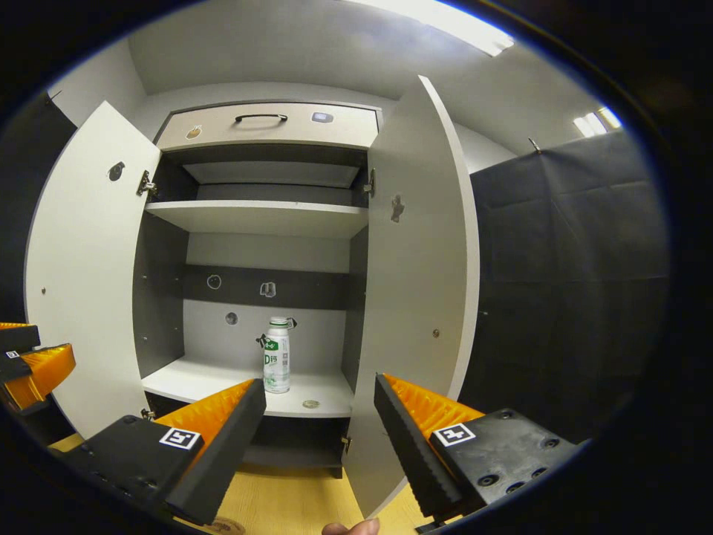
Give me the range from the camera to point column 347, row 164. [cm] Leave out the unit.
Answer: 54.1
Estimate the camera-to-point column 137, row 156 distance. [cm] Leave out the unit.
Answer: 25.4
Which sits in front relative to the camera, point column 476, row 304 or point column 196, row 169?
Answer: point column 476, row 304
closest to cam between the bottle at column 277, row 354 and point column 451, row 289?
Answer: point column 451, row 289
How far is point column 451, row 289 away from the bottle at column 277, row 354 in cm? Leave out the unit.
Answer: 42.3
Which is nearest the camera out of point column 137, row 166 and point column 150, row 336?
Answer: point column 137, row 166
